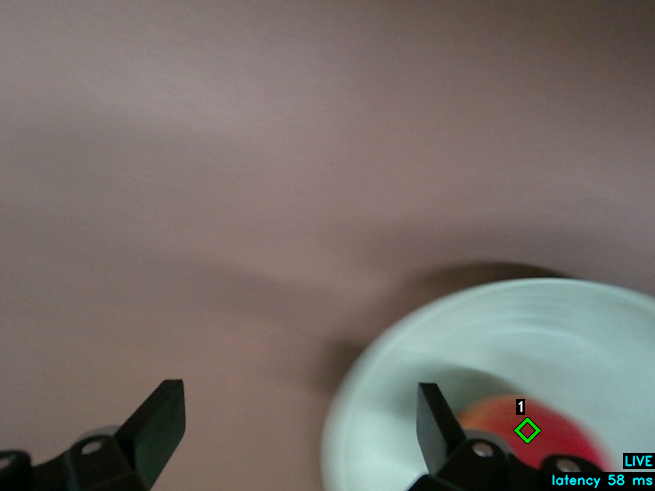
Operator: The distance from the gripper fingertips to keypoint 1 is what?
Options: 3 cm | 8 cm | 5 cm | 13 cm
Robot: 13 cm
